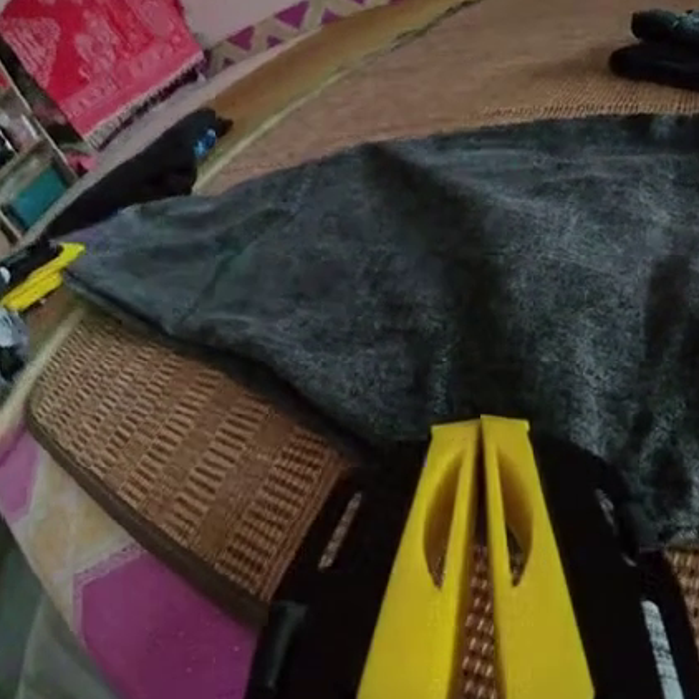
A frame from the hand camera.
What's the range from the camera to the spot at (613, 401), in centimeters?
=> 20.6 centimeters
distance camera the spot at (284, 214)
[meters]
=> 0.538 meters
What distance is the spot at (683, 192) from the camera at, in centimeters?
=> 28.4 centimeters
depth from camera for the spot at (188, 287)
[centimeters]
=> 54.6 centimeters
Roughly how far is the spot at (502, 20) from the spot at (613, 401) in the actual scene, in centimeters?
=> 114.5 centimeters
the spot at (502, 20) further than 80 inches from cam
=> no
